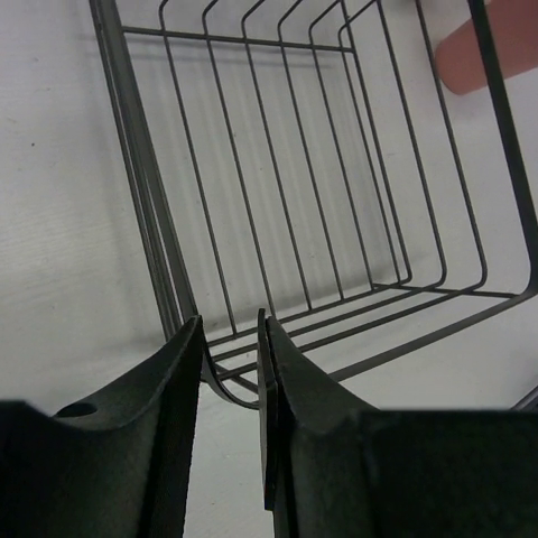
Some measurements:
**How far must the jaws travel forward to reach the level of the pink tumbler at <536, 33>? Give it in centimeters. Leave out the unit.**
31.4

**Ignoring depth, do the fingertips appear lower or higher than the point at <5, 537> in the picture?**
higher

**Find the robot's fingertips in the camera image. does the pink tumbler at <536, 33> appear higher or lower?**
higher

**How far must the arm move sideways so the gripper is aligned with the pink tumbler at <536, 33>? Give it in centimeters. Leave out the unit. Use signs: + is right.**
25.1

